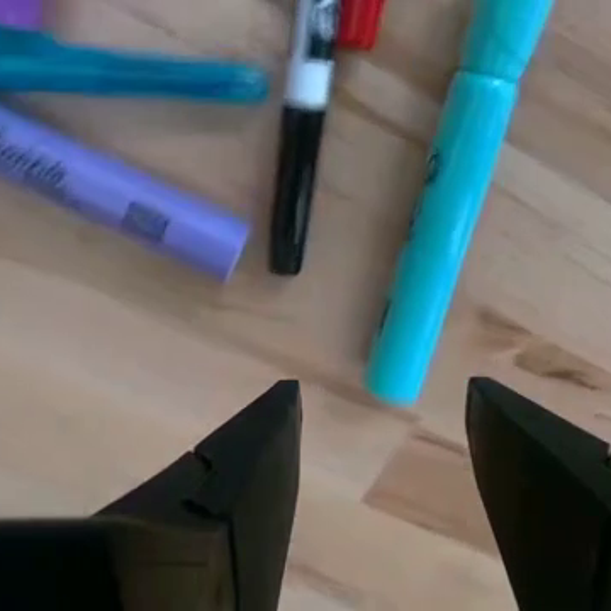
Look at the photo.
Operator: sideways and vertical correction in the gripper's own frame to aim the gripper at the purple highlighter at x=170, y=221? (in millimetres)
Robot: It's 55 millimetres to the left and 26 millimetres up in the gripper's frame.
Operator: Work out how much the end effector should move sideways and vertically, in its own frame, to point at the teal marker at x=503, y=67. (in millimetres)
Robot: The sideways and vertical offset from the gripper's axis to the teal marker at x=503, y=67 is 30 millimetres to the right and 64 millimetres up.
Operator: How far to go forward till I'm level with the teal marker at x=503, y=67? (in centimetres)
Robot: Still 5.0 centimetres.
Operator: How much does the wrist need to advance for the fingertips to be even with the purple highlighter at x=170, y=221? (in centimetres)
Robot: Still 5.0 centimetres.
